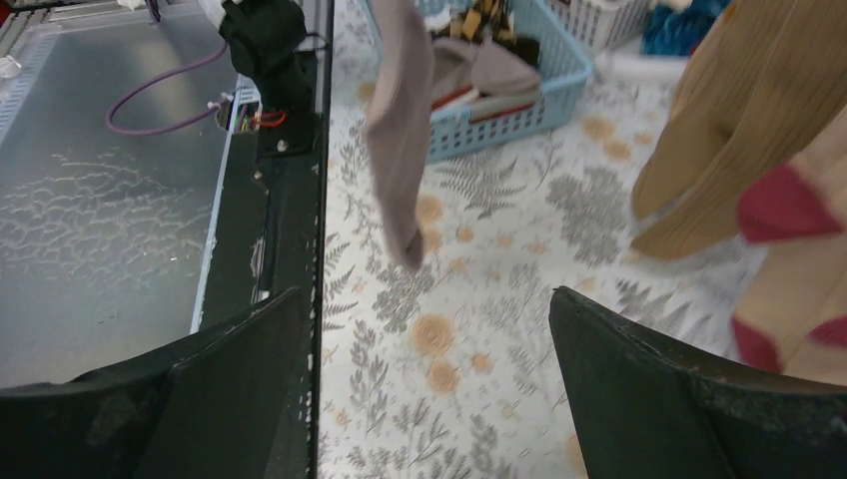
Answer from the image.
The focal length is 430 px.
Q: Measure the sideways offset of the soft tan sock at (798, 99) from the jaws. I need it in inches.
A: right 7.6
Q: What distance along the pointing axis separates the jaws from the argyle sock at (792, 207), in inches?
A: 3.4
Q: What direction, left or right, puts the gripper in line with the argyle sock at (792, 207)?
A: right
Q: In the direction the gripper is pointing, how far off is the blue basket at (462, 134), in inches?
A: 13.0
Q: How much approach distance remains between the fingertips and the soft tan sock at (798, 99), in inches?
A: 4.7
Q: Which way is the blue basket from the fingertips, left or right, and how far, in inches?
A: right 1.6
